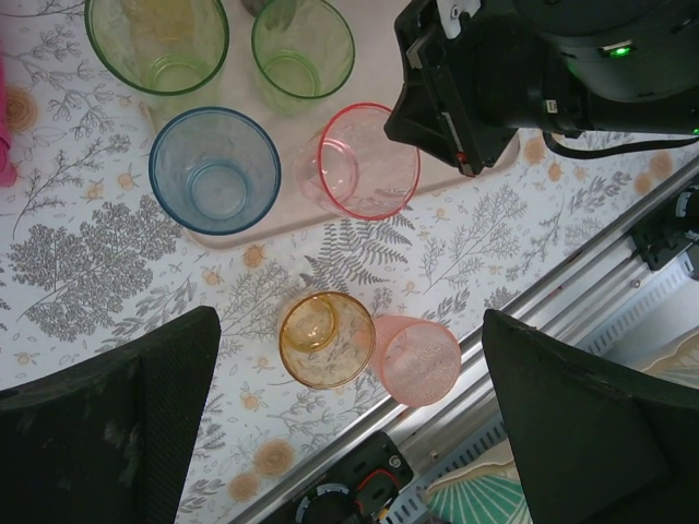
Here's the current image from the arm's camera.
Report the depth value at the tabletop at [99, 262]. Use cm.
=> approximately 38.9 cm
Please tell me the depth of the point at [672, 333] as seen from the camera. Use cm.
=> approximately 58.9 cm
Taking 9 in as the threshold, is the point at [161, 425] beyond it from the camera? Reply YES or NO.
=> NO
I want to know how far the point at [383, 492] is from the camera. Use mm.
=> approximately 469 mm
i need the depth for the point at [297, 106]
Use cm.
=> approximately 36.5 cm
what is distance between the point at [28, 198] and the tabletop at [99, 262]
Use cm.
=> approximately 7.9 cm
